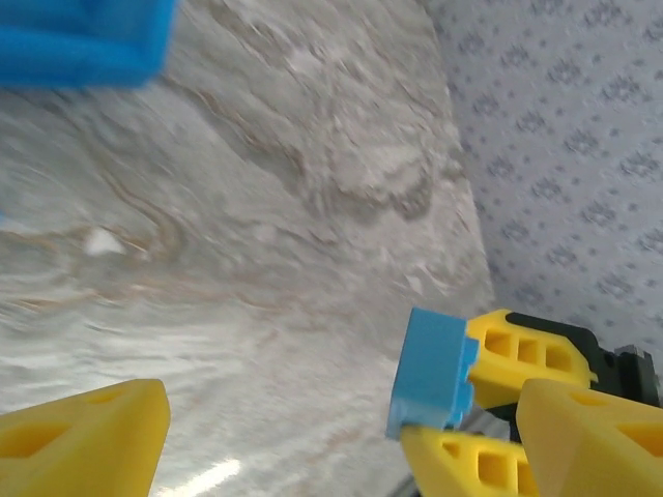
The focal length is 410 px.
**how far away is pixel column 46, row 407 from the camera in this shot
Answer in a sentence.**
The camera sees pixel column 46, row 407 at a depth of 0.075 m.

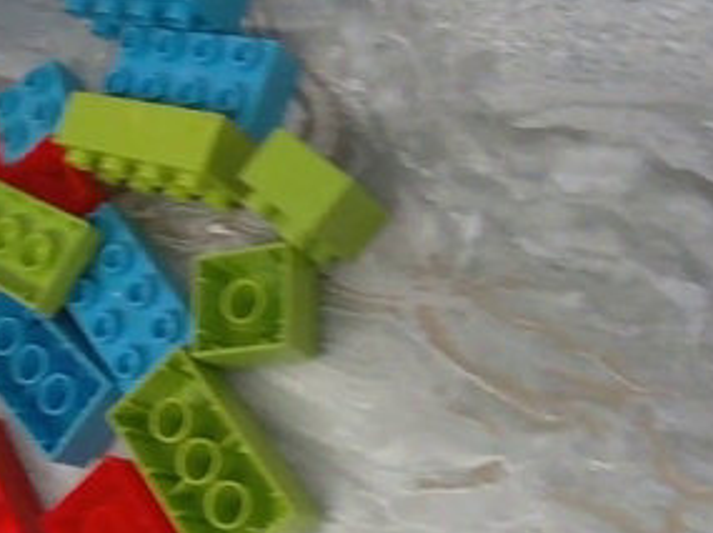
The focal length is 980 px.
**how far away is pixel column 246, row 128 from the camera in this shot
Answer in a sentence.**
The camera sees pixel column 246, row 128 at a depth of 0.312 m.

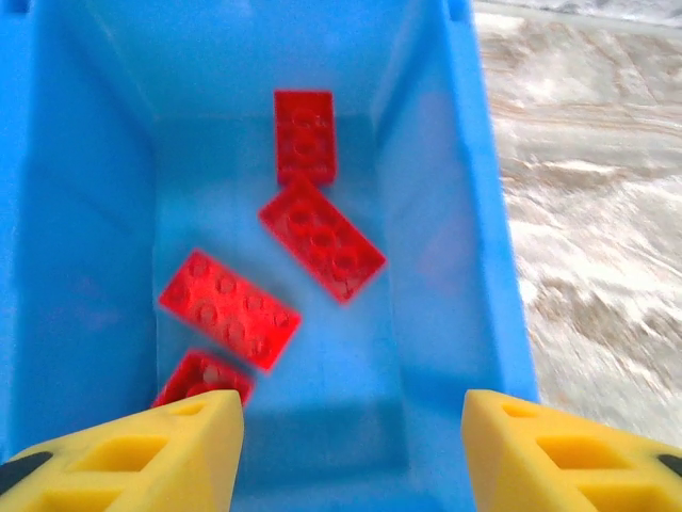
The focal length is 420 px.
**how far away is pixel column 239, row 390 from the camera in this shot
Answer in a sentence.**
The camera sees pixel column 239, row 390 at a depth of 0.183 m.

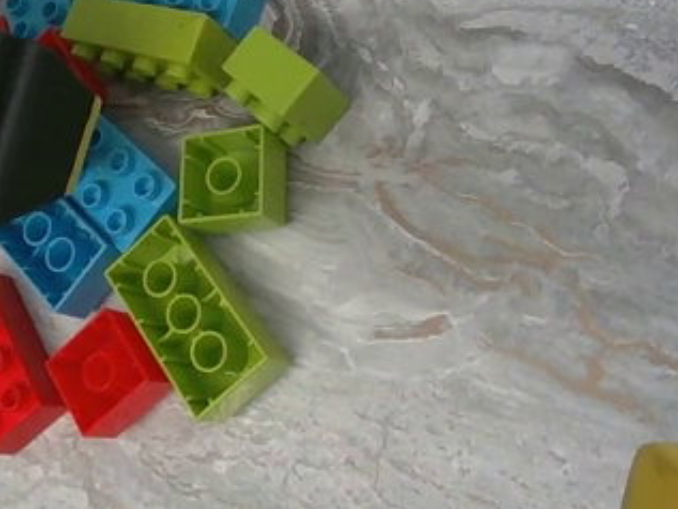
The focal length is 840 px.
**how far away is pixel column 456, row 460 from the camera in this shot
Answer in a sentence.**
The camera sees pixel column 456, row 460 at a depth of 0.259 m.

